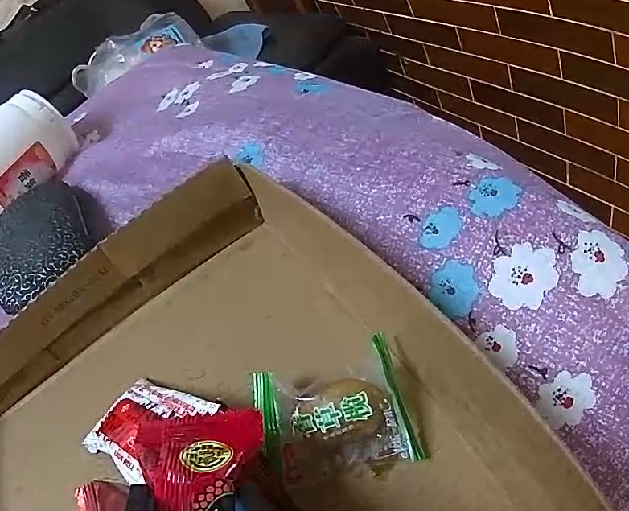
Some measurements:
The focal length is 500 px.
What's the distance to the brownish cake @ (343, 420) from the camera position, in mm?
approximately 140 millimeters

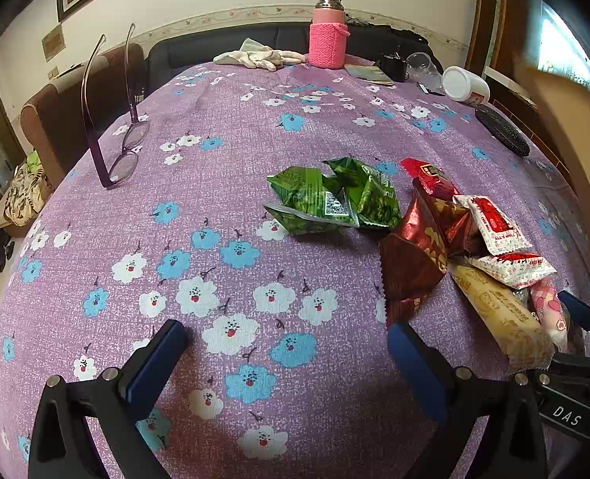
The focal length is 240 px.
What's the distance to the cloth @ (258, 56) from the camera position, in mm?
approximately 394 millimeters

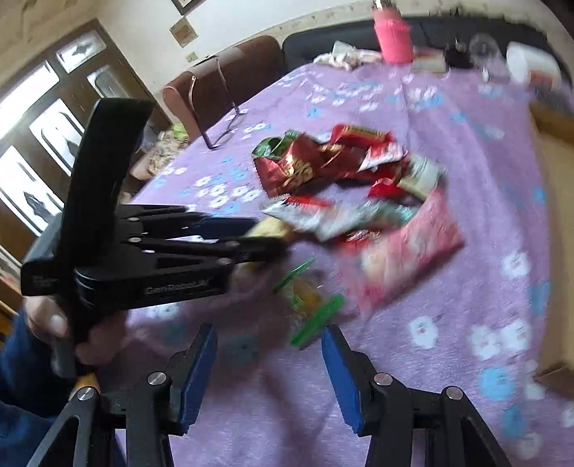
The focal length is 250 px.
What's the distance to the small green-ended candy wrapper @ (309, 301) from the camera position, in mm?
approximately 159 millimeters

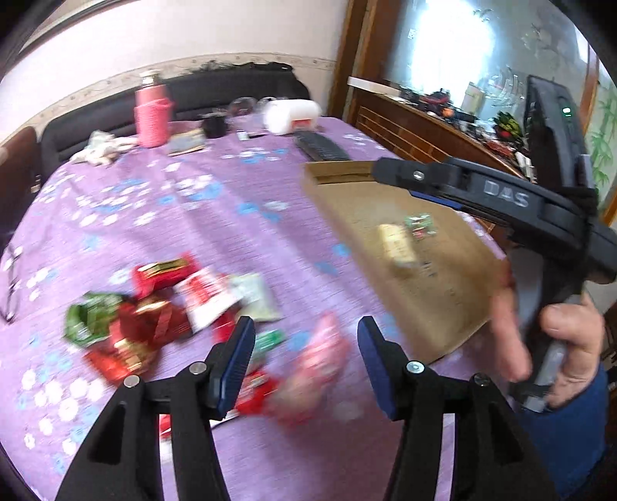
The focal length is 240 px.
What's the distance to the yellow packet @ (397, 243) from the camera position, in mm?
approximately 275 millimeters

